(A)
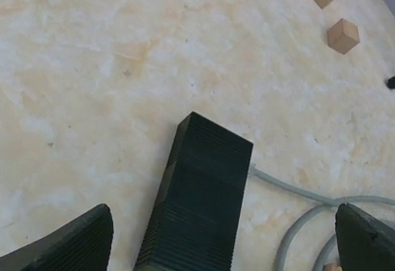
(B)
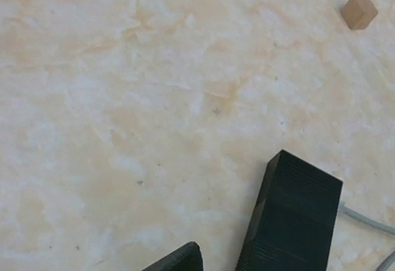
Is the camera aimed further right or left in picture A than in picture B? Right
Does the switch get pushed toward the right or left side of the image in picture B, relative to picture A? Right
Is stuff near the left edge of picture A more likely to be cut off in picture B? No
